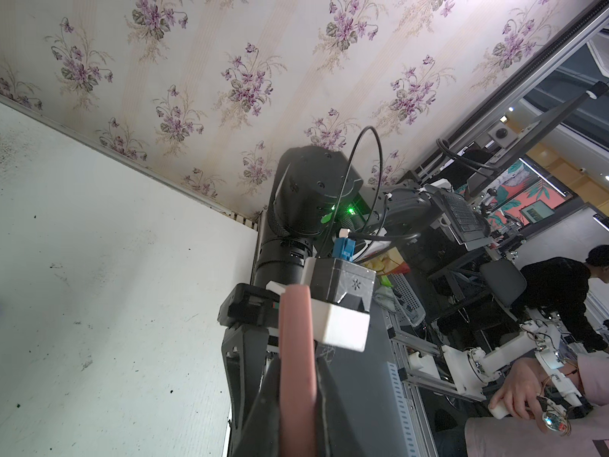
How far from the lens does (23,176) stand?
18.19 inches

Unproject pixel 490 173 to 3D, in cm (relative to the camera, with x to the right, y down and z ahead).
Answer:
(39.5, -11.0, 55.5)

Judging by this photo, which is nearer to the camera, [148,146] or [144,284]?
[144,284]

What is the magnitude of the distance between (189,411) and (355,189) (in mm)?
431

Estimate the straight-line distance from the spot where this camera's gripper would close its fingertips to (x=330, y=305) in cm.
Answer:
5.1

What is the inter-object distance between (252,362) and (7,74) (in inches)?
32.68

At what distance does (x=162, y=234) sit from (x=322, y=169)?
0.477 m

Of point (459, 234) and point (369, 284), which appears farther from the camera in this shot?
point (459, 234)

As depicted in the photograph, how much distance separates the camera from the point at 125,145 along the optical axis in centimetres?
67.3

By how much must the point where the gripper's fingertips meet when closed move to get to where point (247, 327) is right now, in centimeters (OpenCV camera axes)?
(-4.2, 2.2, 10.5)

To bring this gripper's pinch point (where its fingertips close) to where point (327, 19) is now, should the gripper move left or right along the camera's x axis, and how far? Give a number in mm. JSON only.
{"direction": "right", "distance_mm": 51}

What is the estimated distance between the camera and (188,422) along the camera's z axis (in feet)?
1.343

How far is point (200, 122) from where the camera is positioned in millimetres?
648

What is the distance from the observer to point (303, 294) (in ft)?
0.268

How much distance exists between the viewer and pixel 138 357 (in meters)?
0.418

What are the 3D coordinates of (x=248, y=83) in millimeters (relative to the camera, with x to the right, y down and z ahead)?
(-133, -318, 597)

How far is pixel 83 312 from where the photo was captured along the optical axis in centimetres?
40.5

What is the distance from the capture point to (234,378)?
20.8 cm

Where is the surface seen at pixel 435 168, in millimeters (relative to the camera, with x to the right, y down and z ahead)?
(358, -154, 710)

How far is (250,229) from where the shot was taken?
751 millimetres

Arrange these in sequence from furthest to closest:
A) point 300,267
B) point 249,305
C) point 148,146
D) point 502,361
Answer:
point 502,361 > point 148,146 > point 300,267 > point 249,305

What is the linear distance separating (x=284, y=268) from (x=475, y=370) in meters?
0.974

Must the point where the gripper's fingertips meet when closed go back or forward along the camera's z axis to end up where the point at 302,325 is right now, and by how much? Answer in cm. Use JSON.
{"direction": "back", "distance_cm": 1.8}

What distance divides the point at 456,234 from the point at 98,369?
79.2cm

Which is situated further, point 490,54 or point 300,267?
point 490,54

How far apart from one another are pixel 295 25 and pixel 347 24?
108mm

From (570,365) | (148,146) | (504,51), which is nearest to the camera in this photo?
(504,51)
